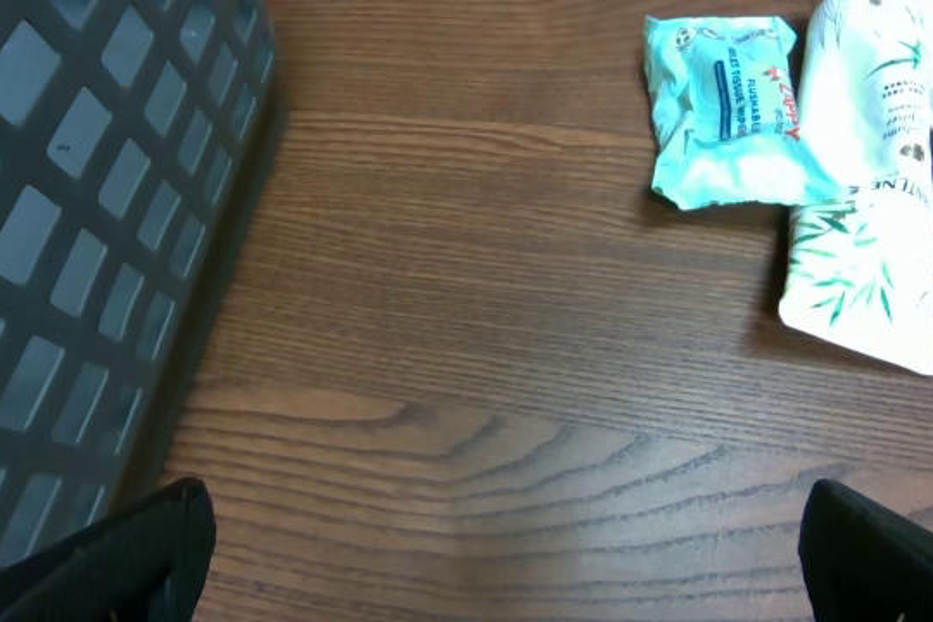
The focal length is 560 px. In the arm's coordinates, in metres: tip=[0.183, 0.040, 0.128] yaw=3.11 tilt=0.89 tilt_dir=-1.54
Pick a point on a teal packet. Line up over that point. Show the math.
Teal packet: pixel (735, 158)
Where the gripper would land: (522, 544)
Offset right in the picture ~ 0.097 m
Offset up in the picture ~ 0.158 m
Picture right, in the arm's axes = (cos(yaw), sin(yaw)) = (cos(3.11), sin(3.11)) = (-1.000, 0.032)
Picture up, in the arm's axes = (-sin(yaw), cos(yaw)) = (-0.032, -1.000)
Move = offset right * picture right + offset up * picture up = 0.097 * (-1.000, 0.032) + 0.158 * (-0.032, -1.000) = (-0.102, -0.155) m
Goal = tip + move = (0.183, 0.040) + (-0.102, -0.155) = (0.081, -0.115) m
Length of the move = sqrt((-0.102)**2 + (-0.155)**2) = 0.186 m
Already lined up (within 0.02 m)? 0.186 >= 0.02, so no
